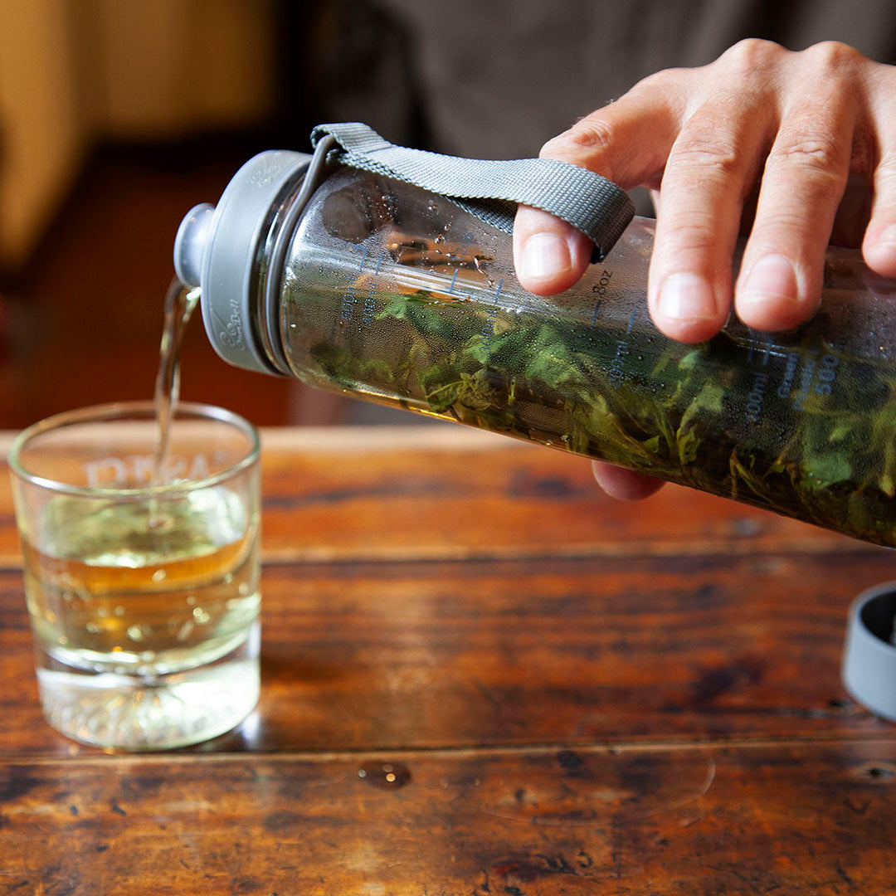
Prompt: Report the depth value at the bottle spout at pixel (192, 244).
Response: It's about 50.6 cm away.

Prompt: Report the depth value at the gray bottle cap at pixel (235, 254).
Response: It's about 48.8 cm away.

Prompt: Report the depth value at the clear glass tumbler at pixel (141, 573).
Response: It's about 52.4 cm away.

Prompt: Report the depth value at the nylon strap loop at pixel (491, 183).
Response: It's about 48.0 cm away.

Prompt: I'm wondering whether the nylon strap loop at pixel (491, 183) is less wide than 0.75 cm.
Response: No.

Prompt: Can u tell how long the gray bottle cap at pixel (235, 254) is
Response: close to 5.9 cm

